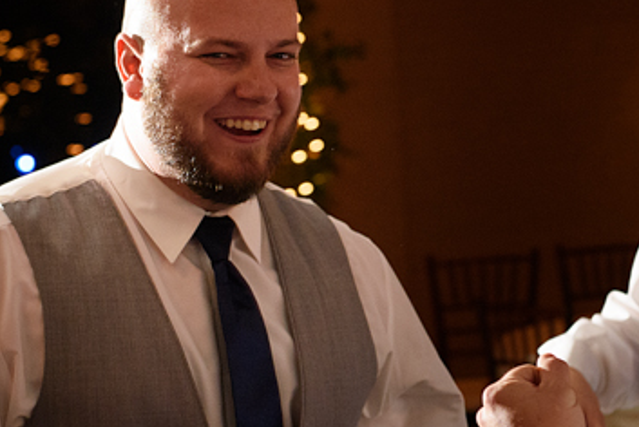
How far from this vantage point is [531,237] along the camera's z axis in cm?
809

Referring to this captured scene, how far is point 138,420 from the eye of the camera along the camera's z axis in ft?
5.34

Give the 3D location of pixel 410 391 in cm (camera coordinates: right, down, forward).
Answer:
(14, 28, 204)

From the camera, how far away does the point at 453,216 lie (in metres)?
7.92

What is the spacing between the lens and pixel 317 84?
692cm

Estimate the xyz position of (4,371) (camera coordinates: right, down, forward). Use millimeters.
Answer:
(-396, 199, 1618)

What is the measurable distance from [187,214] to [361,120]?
5.72 metres

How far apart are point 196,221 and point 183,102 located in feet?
0.54

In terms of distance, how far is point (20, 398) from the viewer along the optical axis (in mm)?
1621

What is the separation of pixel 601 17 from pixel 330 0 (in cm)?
192

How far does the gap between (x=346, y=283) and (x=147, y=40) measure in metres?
0.45

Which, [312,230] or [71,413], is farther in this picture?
[312,230]

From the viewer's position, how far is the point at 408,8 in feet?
25.7

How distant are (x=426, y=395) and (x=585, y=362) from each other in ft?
1.01

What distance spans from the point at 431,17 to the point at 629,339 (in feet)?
19.0

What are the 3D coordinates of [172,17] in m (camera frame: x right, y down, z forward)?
(-0.21, -0.27, 1.84)

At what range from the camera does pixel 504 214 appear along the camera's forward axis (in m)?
8.04

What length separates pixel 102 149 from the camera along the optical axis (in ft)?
6.26

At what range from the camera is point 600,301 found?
7.82 meters
